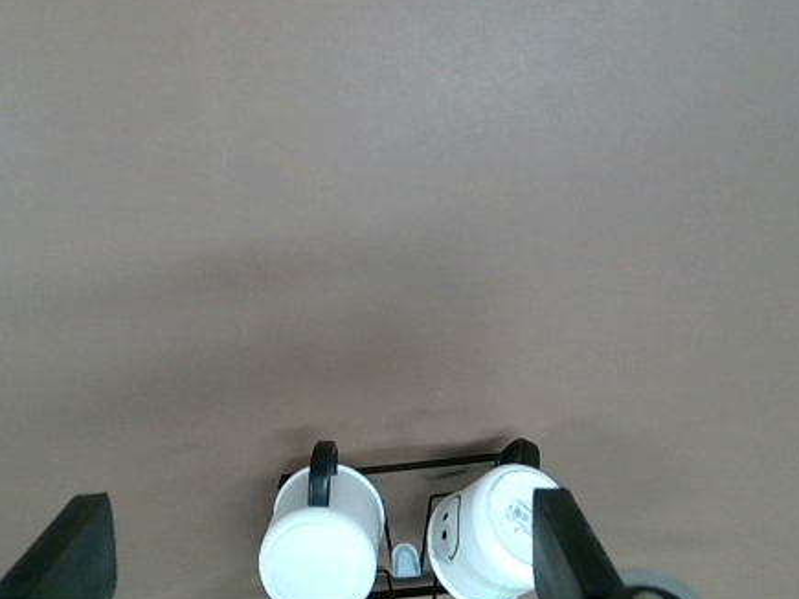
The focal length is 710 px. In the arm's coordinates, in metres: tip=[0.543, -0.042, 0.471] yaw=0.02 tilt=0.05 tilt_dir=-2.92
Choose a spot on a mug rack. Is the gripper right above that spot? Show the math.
Mug rack: at (395, 553)
Where the gripper would land: (379, 243)
Error right in the image ~ 0.015 m
Error up in the image ~ -0.217 m
Image right, in the arm's axes = (cos(yaw), sin(yaw)) = (cos(0.02), sin(0.02)) = (1.000, 0.020)
Image up, in the arm's axes = (-sin(yaw), cos(yaw)) = (-0.020, 1.000)
Move = error right * image right + error up * image up = 0.015 * (1.000, 0.020) + (-0.217) * (-0.020, 1.000) = (0.019, -0.217) m
New position = tip + move = (0.543, -0.042) + (0.019, -0.217) = (0.562, -0.259) m
Length of the move = sqrt(0.019**2 + (-0.217)**2) = 0.218 m
Lined up (within 0.02 m)? 0.218 >= 0.02, so no
